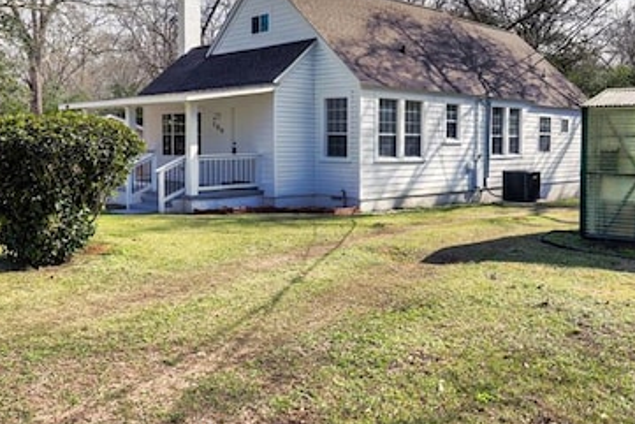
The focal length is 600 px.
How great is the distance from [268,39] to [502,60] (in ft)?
29.4

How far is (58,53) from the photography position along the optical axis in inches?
1480

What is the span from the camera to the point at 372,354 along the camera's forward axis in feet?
16.4

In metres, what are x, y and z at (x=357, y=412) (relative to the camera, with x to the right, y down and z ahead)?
(0.27, 1.30, 3.98)

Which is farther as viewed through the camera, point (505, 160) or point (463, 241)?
point (505, 160)

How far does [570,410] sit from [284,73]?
12381 mm

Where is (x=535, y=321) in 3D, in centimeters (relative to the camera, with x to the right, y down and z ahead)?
(214, 106, 584)

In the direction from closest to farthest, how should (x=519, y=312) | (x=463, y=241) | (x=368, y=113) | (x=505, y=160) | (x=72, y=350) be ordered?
(x=72, y=350)
(x=519, y=312)
(x=463, y=241)
(x=368, y=113)
(x=505, y=160)

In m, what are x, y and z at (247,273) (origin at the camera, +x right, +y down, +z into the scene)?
(-0.94, 0.81, 8.11)

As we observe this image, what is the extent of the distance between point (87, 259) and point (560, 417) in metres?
6.83

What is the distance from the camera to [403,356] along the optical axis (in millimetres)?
4964

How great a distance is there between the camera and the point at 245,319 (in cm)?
609

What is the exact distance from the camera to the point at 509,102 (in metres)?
19.2

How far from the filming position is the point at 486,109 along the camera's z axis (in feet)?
60.3

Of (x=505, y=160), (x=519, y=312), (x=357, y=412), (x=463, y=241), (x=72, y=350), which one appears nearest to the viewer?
(x=357, y=412)

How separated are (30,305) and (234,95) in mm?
9756

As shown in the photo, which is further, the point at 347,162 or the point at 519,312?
the point at 347,162

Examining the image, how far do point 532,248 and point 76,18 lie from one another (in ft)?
87.4

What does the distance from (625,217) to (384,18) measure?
433 inches

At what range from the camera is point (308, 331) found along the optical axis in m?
5.67

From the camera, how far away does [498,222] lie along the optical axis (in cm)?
1334

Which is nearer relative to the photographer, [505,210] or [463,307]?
[463,307]

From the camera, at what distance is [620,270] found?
27.5ft
